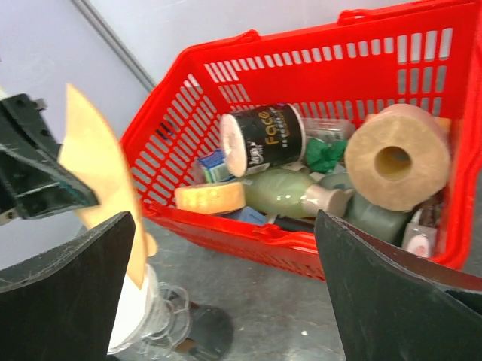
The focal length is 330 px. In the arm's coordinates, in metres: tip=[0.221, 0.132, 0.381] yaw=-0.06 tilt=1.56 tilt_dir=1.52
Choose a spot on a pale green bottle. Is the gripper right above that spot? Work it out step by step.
Pale green bottle: pixel (283, 192)
Where the gripper would land: (361, 357)
Offset right in the picture ≈ -0.042 m
Offset up in the picture ≈ 0.208 m
Picture right, in the arm's axes = (cos(yaw), sin(yaw)) = (cos(-0.06), sin(-0.06)) = (0.998, -0.060)
Picture up, in the arm's axes = (-sin(yaw), cos(yaw)) = (0.060, 0.998)
Move = offset right × picture right + offset up × picture up = -0.042 × (0.998, -0.060) + 0.208 × (0.060, 0.998) = (-0.029, 0.210) m
Target = tip + move = (0.221, 0.132) + (-0.029, 0.210) = (0.192, 0.342) m
Distance to move = √((-0.029)² + 0.210²) = 0.212 m
Lined up (within 0.02 m)? 0.212 ≥ 0.02, so no
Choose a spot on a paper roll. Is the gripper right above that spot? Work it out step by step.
Paper roll: pixel (396, 154)
Where the gripper would land: (361, 357)
Offset right in the picture ≈ 0.112 m
Offset up in the picture ≈ 0.187 m
Picture right, in the arm's axes = (cos(yaw), sin(yaw)) = (cos(-0.06), sin(-0.06)) = (0.998, -0.060)
Picture up, in the arm's axes = (-sin(yaw), cos(yaw)) = (0.060, 0.998)
Move = offset right × picture right + offset up × picture up = 0.112 × (0.998, -0.060) + 0.187 × (0.060, 0.998) = (0.123, 0.180) m
Target = tip + move = (0.221, 0.132) + (0.123, 0.180) = (0.344, 0.312) m
Distance to move = √(0.123² + 0.180²) = 0.218 m
Lined up (within 0.02 m)? 0.218 ≥ 0.02, so no
